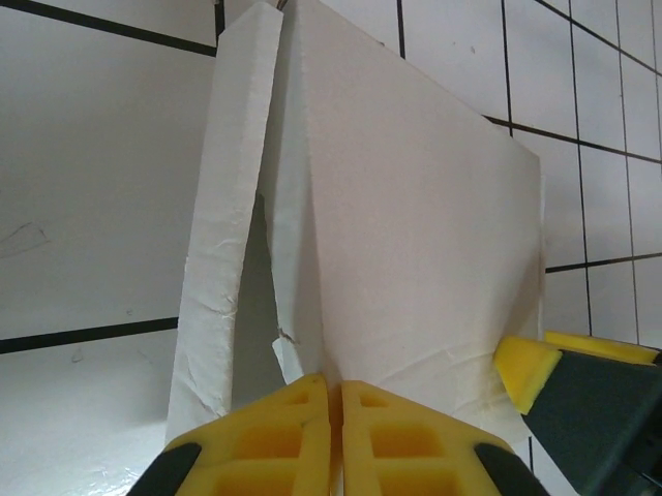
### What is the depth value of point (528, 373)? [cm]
18.3 cm from the camera.

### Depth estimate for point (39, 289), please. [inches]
Around 4.7 in.

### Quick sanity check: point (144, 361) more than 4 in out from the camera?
yes

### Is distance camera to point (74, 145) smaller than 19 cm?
yes

